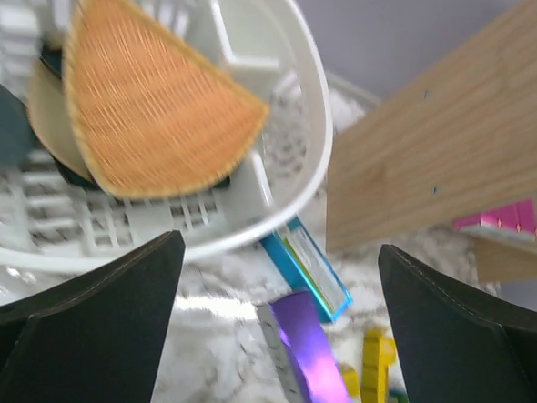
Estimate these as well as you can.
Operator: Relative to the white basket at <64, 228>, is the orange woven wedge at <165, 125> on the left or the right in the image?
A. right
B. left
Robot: A
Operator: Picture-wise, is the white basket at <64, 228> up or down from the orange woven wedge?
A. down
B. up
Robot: A
